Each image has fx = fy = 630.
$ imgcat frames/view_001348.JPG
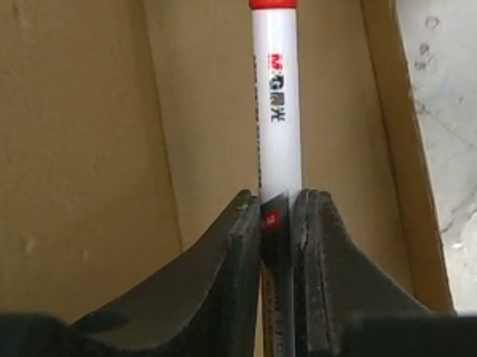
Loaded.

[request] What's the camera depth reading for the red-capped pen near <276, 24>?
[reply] The depth at the red-capped pen near <276, 24> is 0.133 m.
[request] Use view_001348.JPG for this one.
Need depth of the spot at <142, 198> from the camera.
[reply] The range from the camera to the spot at <142, 198> is 0.193 m.
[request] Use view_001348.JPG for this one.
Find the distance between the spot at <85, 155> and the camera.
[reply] The spot at <85, 155> sits 0.170 m from the camera.
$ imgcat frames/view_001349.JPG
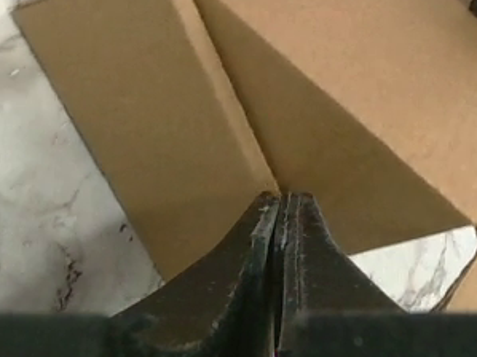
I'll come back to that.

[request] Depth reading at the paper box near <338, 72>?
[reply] The depth of the paper box near <338, 72> is 0.139 m.
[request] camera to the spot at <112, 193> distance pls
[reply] The distance between the lens and the spot at <112, 193> is 0.183 m.
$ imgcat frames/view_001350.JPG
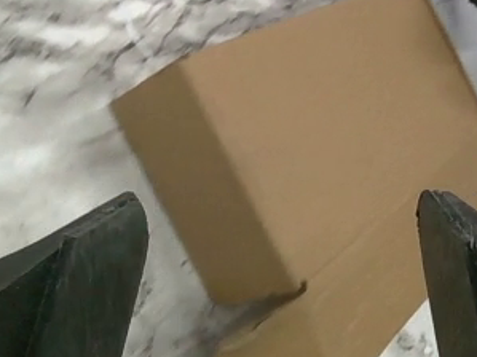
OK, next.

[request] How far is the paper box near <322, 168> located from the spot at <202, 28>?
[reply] distance from the paper box near <322, 168> to the spot at <202, 28> is roughly 0.097 m
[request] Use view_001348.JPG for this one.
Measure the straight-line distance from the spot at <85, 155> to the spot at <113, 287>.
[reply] Measured point to point, the spot at <85, 155> and the spot at <113, 287> are 0.036 m apart.
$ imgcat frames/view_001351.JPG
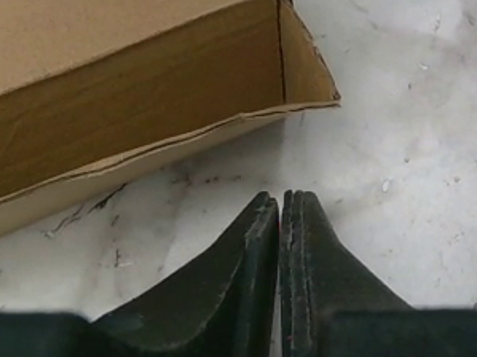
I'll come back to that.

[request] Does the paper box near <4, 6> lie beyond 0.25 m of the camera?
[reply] No.
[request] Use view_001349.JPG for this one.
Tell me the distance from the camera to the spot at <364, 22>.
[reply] The z-distance from the camera to the spot at <364, 22> is 0.155 m.
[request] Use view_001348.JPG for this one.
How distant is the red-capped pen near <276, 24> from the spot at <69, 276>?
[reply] The spot at <69, 276> and the red-capped pen near <276, 24> sit about 0.078 m from each other.
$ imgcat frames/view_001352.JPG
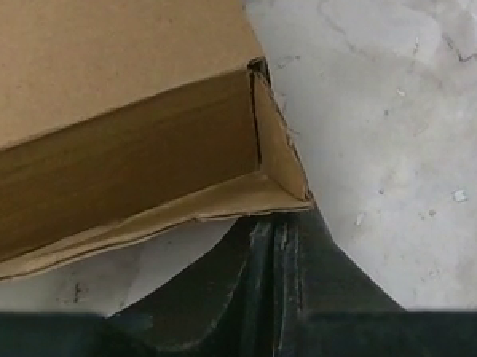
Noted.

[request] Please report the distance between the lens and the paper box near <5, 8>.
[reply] The paper box near <5, 8> has a depth from the camera of 0.126 m.
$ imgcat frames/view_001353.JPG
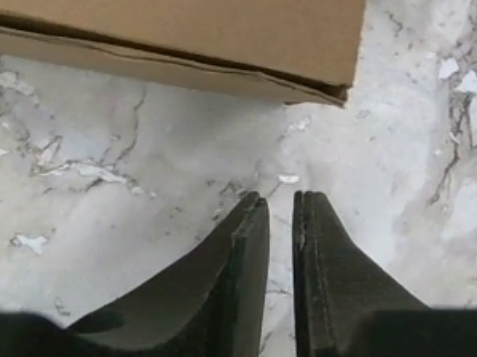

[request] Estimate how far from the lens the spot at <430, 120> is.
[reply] The distance from the camera to the spot at <430, 120> is 0.201 m.
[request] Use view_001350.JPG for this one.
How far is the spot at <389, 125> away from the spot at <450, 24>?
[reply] The direct distance between the spot at <389, 125> and the spot at <450, 24> works out to 0.208 m.
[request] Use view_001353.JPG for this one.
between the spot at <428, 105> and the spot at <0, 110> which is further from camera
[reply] Ranking the spot at <428, 105> and the spot at <0, 110> by depth, the farther comes out as the spot at <428, 105>.
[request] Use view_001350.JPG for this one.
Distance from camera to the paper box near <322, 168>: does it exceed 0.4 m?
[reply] No.
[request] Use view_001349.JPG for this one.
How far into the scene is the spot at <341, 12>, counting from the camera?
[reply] In camera coordinates, the spot at <341, 12> has a depth of 0.153 m.
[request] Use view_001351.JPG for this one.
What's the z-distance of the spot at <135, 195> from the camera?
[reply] The spot at <135, 195> appears at a camera distance of 0.173 m.
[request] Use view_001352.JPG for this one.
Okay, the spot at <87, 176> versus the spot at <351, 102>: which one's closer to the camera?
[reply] In the depth comparison of the spot at <87, 176> and the spot at <351, 102>, the closer one is the spot at <87, 176>.
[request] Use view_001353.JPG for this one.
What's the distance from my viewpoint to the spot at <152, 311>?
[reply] Seen from the camera, the spot at <152, 311> lies at a depth of 0.082 m.
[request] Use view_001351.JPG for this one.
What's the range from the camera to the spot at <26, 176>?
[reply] The spot at <26, 176> appears at a camera distance of 0.149 m.
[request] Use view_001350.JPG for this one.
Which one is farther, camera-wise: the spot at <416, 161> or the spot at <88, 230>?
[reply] Given the spot at <416, 161> and the spot at <88, 230>, the farther one from the lens is the spot at <416, 161>.
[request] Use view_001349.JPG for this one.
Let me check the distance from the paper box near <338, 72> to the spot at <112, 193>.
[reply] The real-world distance between the paper box near <338, 72> and the spot at <112, 193> is approximately 0.078 m.
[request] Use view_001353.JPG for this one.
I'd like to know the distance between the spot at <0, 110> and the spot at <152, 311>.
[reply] The spot at <0, 110> and the spot at <152, 311> sit about 0.109 m from each other.
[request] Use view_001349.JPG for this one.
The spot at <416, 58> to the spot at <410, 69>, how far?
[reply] Measured in 3D, the distance from the spot at <416, 58> to the spot at <410, 69> is 0.007 m.
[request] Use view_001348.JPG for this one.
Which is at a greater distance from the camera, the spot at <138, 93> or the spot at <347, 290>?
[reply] Comparing the spot at <347, 290> and the spot at <138, 93>, the more distant object is the spot at <138, 93>.
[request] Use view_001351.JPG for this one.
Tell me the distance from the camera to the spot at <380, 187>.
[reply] The spot at <380, 187> has a depth from the camera of 0.167 m.
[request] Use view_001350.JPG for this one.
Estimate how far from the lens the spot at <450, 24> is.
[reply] The spot at <450, 24> is at a depth of 0.443 m.
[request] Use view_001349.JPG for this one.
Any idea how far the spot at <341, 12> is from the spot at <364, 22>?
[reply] The vector from the spot at <341, 12> to the spot at <364, 22> has a length of 0.007 m.
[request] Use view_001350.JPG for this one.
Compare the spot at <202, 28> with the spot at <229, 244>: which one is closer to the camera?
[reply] Out of the spot at <202, 28> and the spot at <229, 244>, closest to the camera is the spot at <229, 244>.
